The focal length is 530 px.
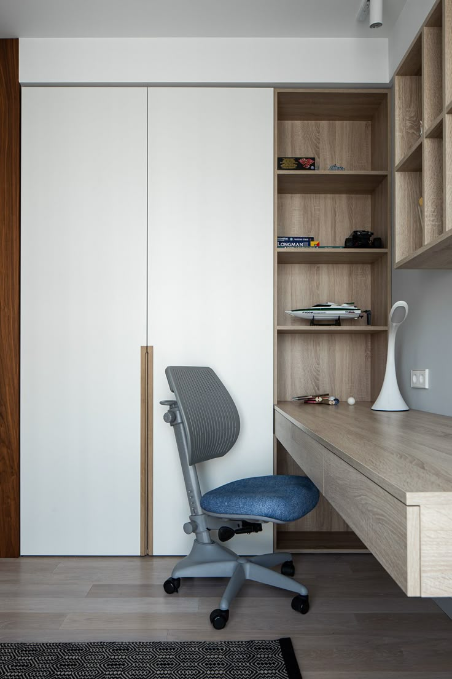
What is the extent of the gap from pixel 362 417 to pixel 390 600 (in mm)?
788

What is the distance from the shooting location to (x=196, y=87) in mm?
2768

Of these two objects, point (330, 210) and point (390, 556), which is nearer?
point (390, 556)

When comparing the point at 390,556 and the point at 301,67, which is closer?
the point at 390,556

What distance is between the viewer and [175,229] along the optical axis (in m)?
2.74

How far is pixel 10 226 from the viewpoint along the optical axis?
2711 mm

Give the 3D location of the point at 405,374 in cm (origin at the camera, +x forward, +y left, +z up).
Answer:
(255, -86, -17)

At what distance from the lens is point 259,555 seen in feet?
8.17

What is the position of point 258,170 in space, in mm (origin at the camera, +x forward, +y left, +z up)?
(2750, -170, 875)

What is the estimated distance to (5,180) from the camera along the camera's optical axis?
2713 mm

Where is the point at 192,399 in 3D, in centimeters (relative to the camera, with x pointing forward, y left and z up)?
(231, 15, -26)

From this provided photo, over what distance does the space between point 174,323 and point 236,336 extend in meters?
0.32

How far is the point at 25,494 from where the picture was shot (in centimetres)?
269

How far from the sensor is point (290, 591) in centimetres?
215

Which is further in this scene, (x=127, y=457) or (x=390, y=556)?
(x=127, y=457)

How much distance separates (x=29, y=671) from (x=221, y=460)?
1268 mm

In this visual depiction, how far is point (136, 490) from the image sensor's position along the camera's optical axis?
8.82 feet

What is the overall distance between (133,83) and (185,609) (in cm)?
247

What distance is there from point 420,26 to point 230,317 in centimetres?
152

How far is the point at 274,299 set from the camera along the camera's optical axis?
2.73m

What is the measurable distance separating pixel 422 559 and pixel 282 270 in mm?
2358
